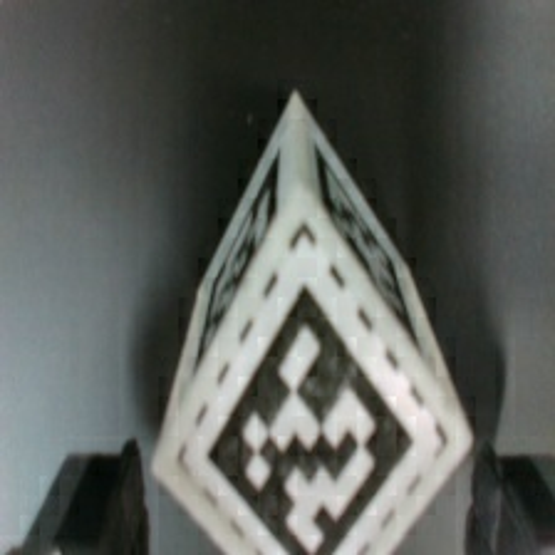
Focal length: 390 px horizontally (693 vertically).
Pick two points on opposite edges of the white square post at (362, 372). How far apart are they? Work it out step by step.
Real size ~ 4.7 cm
Edge pixels: (198, 293), (464, 422)
Size in the image = sqrt((464 - 198)**2 + (422 - 293)**2) = 296 px
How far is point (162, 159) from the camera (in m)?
0.07
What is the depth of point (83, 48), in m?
0.07
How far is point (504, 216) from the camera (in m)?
0.08
